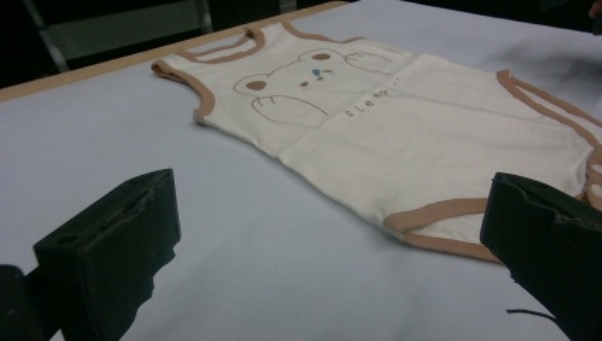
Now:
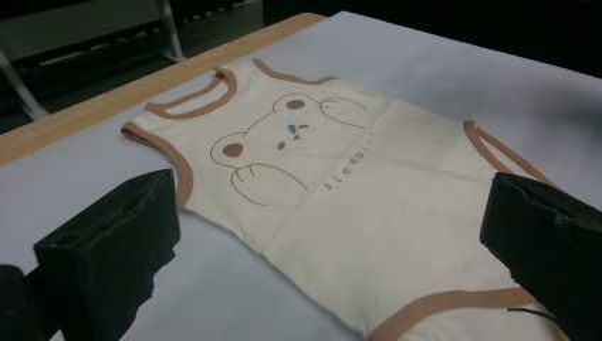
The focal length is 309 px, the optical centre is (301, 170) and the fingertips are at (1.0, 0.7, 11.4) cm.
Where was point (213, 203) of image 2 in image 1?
[232, 119]
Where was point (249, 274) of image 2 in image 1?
[261, 172]
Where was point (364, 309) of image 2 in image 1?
[381, 202]
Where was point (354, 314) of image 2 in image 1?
[369, 205]
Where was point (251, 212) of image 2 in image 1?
[269, 127]
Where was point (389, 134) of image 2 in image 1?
[416, 79]
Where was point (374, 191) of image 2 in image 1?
[397, 118]
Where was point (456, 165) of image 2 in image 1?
[488, 104]
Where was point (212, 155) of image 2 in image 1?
[235, 88]
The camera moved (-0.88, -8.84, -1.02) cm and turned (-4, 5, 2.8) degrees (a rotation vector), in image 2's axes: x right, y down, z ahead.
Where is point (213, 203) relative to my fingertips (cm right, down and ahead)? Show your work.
Match in image 1: (232, 119)
Lens distortion: small
Corrected for the turn = (232, 119) rotated by (4, -5, -2.8) degrees = (199, 99)
Parallax in y = 99 − 203 = -104 px
Pixels from centre = 99 − 170 = -71 px
Depth = (focal length × move down − pixels from centre × move ahead) / parallax = (309 × (-8.84) − (-71) × (-1.02)) / (-104) = (-2731.56 − 72.42) / (-104) = -2803.98 / (-104) = 27.0 cm
Right of the camera = (x − centre x) × depth / focal length = (213 − 301) × 27.0 / 309 = -7.7 cm
Down from the camera = (y − centre y) × depth / focal length = (203 − 170) × 27.0 / 309 = 2.9 cm
From the fingertips = (right, down, depth) − fingertips = (-7.7, 2.9, 27.0) − (1.0, 0.7, 11.4) = (-8.7, 2.2, 15.6) cm
Would the fingertips close on that exact spot? no
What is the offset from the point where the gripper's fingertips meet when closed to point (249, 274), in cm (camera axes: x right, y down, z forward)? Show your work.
Match in image 1: (261, 172)
Lens distortion: small
Corrected for the turn = (261, 172) rotated by (4, -5, -2.8) degrees = (233, 153)
Parallax in y = 153 − 274 = -121 px
Pixels from centre = 153 − 170 = -17 px
Depth = (focal length × move down − pixels from centre × move ahead) / parallax = (309 × (-8.84) − (-17) × (-1.02)) / (-121) = (-2731.56 − 17.34) / (-121) = -2748.9 / (-121) = 22.7 cm
Right of the camera = (x − centre x) × depth / focal length = (249 − 301) × 22.7 / 309 = -3.8 cm
Down from the camera = (y − centre y) × depth / focal length = (274 − 170) × 22.7 / 309 = 7.6 cm
From the fingertips = (right, down, depth) − fingertips = (-3.8, 7.6, 22.7) − (1.0, 0.7, 11.4) = (-4.8, 6.9, 11.3) cm
Would the fingertips close on that exact spot? no
